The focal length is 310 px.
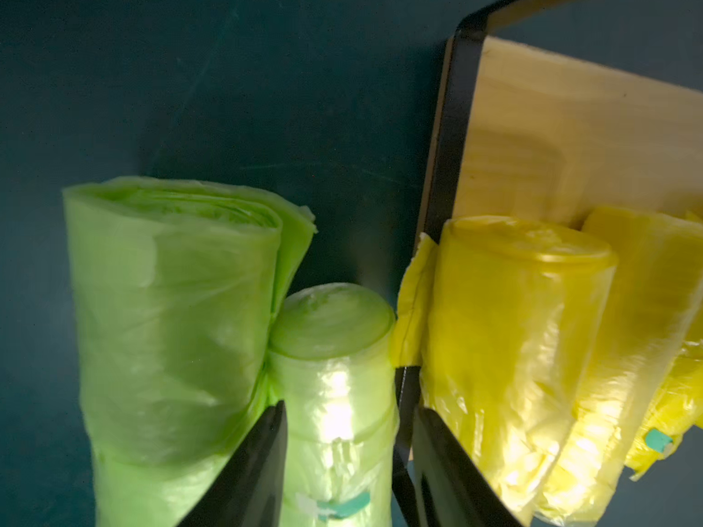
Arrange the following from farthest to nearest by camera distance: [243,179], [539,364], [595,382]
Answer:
[595,382]
[243,179]
[539,364]

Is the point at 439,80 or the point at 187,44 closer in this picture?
the point at 187,44

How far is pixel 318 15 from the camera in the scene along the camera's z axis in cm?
10.1

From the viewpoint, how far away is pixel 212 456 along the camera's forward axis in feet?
0.267

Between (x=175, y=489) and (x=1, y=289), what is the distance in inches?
3.40

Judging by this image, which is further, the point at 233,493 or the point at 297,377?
the point at 297,377

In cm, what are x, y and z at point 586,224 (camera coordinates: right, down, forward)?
(10.3, -1.6, 13.4)

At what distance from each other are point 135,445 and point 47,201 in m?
0.077

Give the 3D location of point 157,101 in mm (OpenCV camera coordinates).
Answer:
(-62, -49, 96)

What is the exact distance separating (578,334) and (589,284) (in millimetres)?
14

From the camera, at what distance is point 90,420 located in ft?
0.260

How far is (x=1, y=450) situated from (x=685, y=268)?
26.5cm

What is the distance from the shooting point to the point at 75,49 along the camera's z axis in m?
0.087

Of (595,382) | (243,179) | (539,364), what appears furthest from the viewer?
(595,382)

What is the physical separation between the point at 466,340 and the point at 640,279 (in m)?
0.076

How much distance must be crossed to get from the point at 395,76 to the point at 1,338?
16.5cm

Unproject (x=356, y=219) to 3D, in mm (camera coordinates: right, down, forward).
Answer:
(2, -18, 130)

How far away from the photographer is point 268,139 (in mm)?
110

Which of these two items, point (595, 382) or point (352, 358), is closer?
point (352, 358)

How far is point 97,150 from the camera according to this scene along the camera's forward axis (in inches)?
3.79

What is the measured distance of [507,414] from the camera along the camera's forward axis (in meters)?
0.099

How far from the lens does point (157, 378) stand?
2.84 inches

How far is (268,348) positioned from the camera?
95 mm
